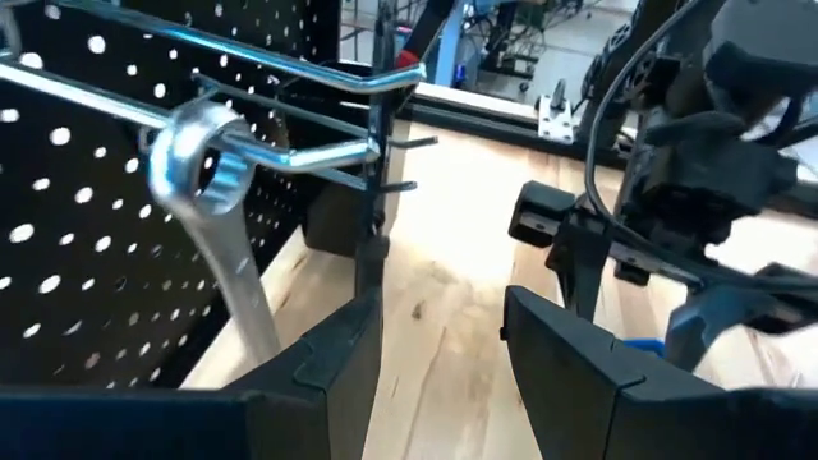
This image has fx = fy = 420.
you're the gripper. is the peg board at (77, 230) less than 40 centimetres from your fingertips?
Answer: yep
